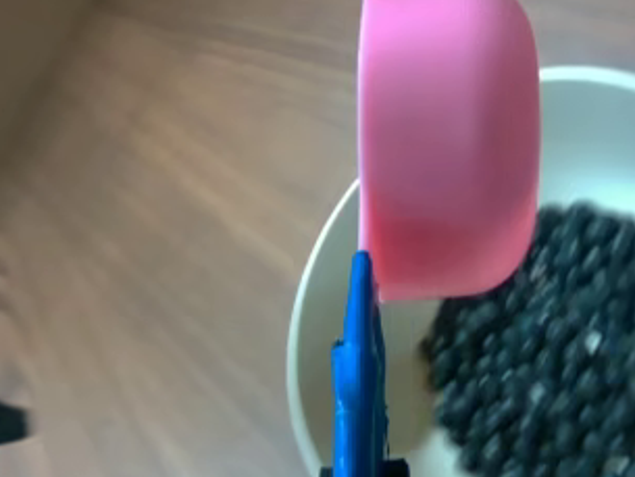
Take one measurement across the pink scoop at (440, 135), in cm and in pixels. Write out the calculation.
Real size ~ 3.4 cm
Edges: (359, 135), (538, 135)
Size in the image = 538 - 359 = 179 px
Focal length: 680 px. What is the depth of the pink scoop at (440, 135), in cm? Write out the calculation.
Distance = focal length * real size / size in the image = 680 * 3.4 / 179 = 12.9 cm
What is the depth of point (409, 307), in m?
0.297
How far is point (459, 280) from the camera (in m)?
0.138
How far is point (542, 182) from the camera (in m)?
0.272
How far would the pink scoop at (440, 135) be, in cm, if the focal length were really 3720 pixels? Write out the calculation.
Distance = focal length * real size / size in the image = 3720 * 3.4 / 179 = 70.7 cm
